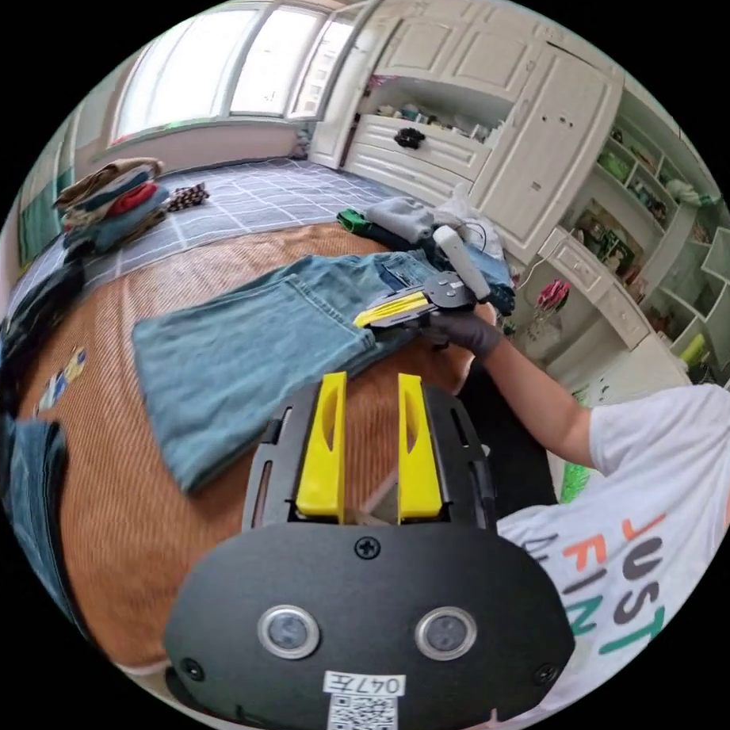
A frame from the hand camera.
Find the real distance, not the image one, between point column 464, row 376 and point column 372, row 174.
A. 381.8 centimetres B. 213.7 centimetres
B.
Guess how far point column 494, row 304 is from the lens.
A. 81.3 centimetres B. 142.6 centimetres
A.
Say the depth of point column 334, row 228.
A. 22.2 centimetres B. 86.4 centimetres C. 43.8 centimetres D. 11.3 centimetres
B.
Can you see whether point column 273, row 270 or point column 372, row 174 is farther from the camera?
A. point column 273, row 270 B. point column 372, row 174
B.
Please determine whether point column 464, row 376 is closer to the camera than point column 354, row 385.
A. Yes B. No
B.
